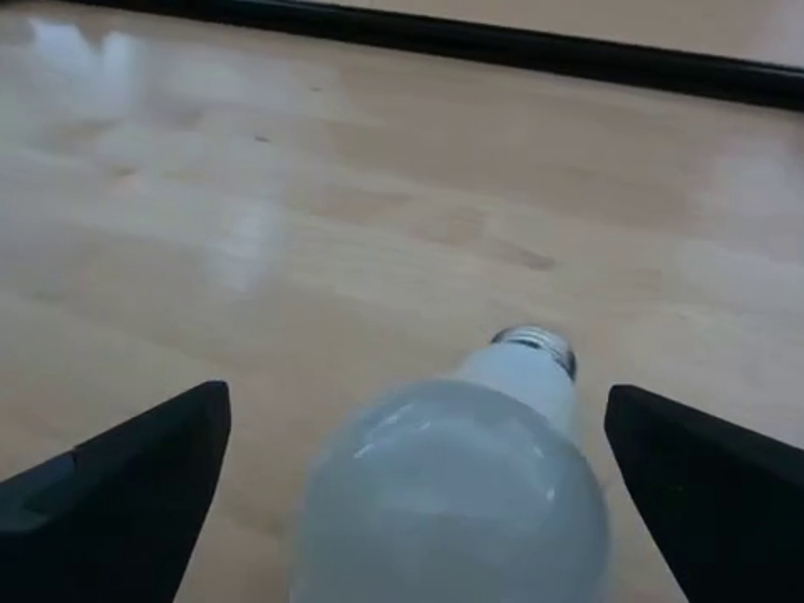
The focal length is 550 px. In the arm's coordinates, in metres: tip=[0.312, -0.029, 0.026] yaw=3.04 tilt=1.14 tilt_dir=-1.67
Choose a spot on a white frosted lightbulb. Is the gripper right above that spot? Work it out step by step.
White frosted lightbulb: pixel (453, 489)
Where the gripper would land: (412, 502)
Gap right in the image ≈ 0.003 m
Gap up in the image ≈ -0.025 m (as if seen from straight overhead; perspective puts the point's pixel above the landing spot)
Image right, in the arm's axes = (cos(yaw), sin(yaw)) = (cos(3.04), sin(3.04)) = (-0.995, 0.101)
Image up, in the arm's axes = (-sin(yaw), cos(yaw)) = (-0.101, -0.995)
Move = gap right × image right + gap up × image up = 0.003 × (-0.995, 0.101) + (-0.025) × (-0.101, -0.995) = (0.000, 0.025) m
Target = tip + move = (0.312, -0.029) + (0.000, 0.025) = (0.312, -0.004) m
Length of the move = √(0.000² + 0.025²) = 0.025 m
Lined up (within 0.02 m)? 0.025 ≥ 0.02, so no
